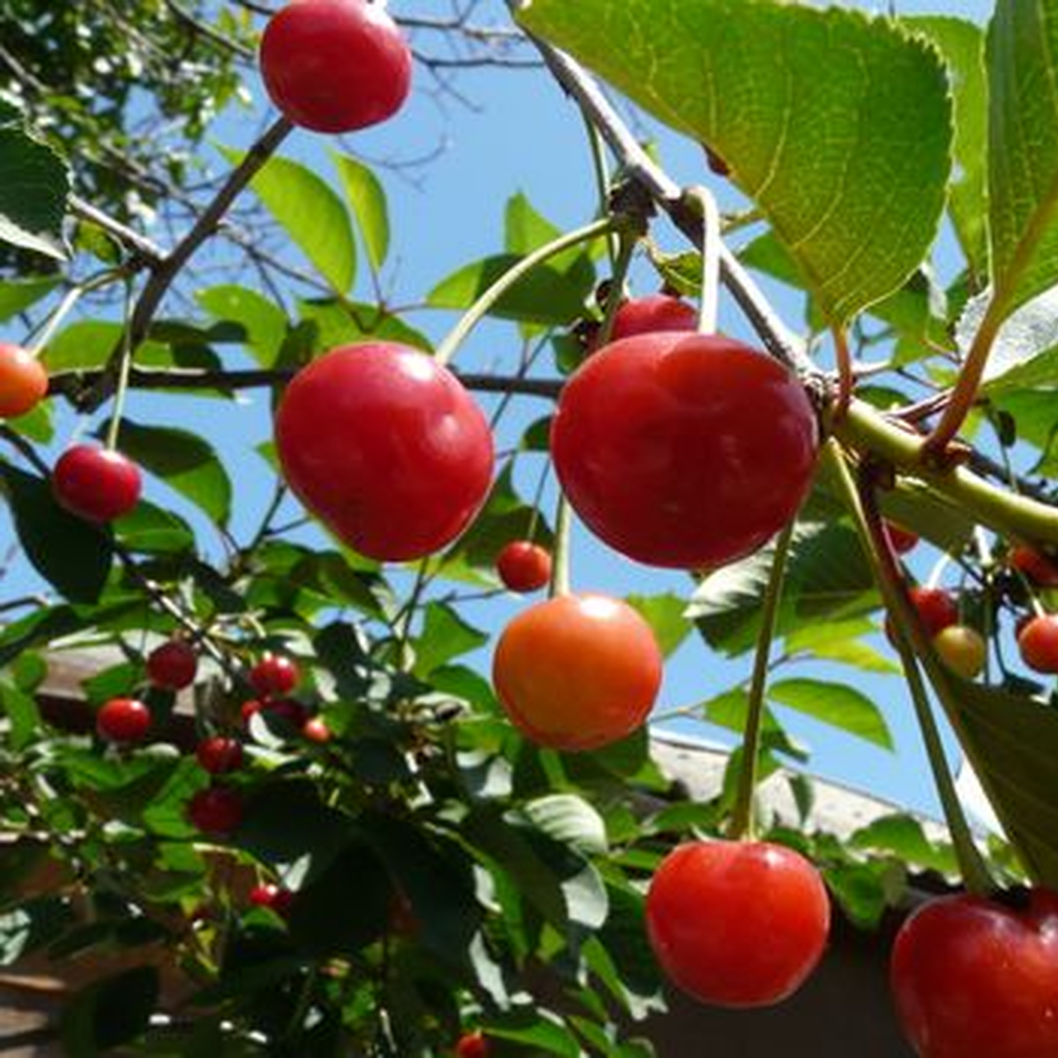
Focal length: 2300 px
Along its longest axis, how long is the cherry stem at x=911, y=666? ~38 mm.
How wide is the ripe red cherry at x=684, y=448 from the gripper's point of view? ~19 mm.
